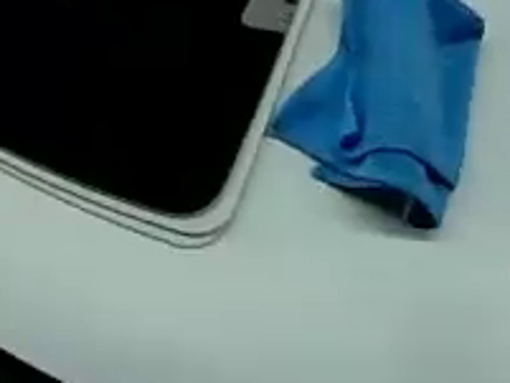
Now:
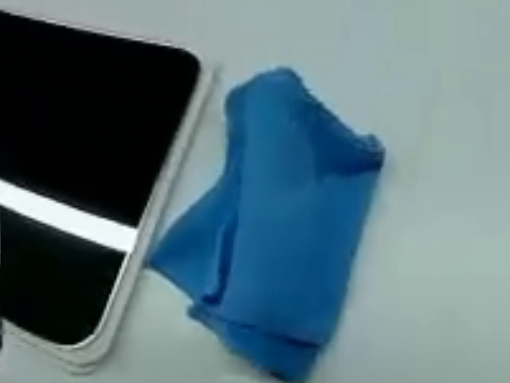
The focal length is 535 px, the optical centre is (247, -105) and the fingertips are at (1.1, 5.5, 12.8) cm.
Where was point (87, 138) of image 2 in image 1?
[195, 29]
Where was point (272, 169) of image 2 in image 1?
[394, 35]
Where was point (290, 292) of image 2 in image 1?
[422, 138]
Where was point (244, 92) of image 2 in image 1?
out of view
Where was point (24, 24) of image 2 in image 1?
out of view
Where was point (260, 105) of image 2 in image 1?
out of view
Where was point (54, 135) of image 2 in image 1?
[153, 35]
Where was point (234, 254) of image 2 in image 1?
[368, 105]
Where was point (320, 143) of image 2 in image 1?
[436, 13]
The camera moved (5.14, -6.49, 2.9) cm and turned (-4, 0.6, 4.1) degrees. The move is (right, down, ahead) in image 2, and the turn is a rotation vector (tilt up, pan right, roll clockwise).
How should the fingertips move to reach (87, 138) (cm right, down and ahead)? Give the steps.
Match in image 1: (195, 29)
Lens distortion: too large to triangulate
Estimated depth ~ 22.0 cm
Right of the camera ~ -7.4 cm
Down from the camera ~ 11.2 cm
Offset = (right, down, depth) - fingertips = (-7.4, 11.2, 22.0) - (1.1, 5.5, 12.8) = (-8.5, 5.7, 9.2) cm
Between the fingers? no
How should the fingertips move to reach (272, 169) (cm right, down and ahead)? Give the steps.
Match in image 1: (394, 35)
Lens distortion: too large to triangulate
Estimated depth ~ 17.5 cm
Right of the camera ~ 0.9 cm
Down from the camera ~ 9.9 cm
Offset = (right, down, depth) - fingertips = (0.9, 9.9, 17.5) - (1.1, 5.5, 12.8) = (-0.2, 4.4, 4.7) cm
Between the fingers? no
